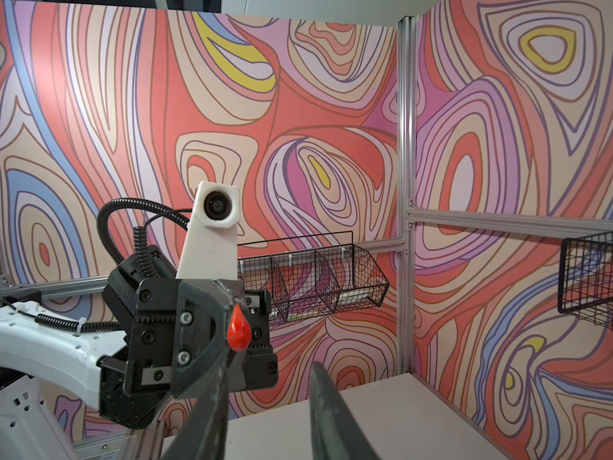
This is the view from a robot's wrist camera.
Would the screw at (185, 357) remain out ahead of the end effector after it moves 1.2 inches forward?
Yes
how much left or right till im lined up with the screw at (185, 357)
Use a full sentence.
The sideways correction needed to align the end effector with the screw at (185, 357) is 2.1 inches to the left.
